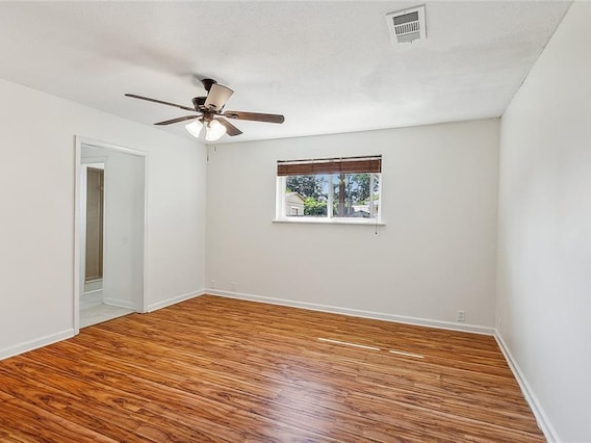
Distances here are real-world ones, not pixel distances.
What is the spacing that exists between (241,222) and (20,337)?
296cm

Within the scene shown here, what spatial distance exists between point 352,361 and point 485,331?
1.85 metres

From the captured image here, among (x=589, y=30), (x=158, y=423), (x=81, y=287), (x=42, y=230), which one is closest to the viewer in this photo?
(x=589, y=30)

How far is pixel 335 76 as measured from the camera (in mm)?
2723

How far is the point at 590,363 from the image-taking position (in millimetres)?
1525

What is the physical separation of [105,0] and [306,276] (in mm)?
3759

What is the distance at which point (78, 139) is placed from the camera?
11.3ft

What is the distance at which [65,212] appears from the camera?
3.36 metres

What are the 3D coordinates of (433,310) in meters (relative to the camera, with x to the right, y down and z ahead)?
(1.69, 1.09, 4.04)

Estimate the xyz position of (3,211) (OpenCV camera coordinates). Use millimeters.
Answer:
(-2621, -88, 2854)

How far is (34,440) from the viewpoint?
1.85m

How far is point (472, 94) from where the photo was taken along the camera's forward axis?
307 cm

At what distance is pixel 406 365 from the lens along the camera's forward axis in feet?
9.65

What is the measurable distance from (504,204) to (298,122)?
2443 millimetres

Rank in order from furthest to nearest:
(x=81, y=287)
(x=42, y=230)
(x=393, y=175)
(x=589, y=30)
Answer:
(x=81, y=287), (x=393, y=175), (x=42, y=230), (x=589, y=30)

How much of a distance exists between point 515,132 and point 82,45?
11.8 feet

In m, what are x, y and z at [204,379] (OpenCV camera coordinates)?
(-0.74, 1.27, 2.61)

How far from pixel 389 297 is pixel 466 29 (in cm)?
309

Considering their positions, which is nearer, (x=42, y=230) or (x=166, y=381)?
(x=166, y=381)

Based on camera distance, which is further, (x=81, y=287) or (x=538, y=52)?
(x=81, y=287)

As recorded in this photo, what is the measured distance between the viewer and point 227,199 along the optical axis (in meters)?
5.23

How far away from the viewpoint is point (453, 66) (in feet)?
8.30

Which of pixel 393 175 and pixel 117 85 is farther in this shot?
pixel 393 175
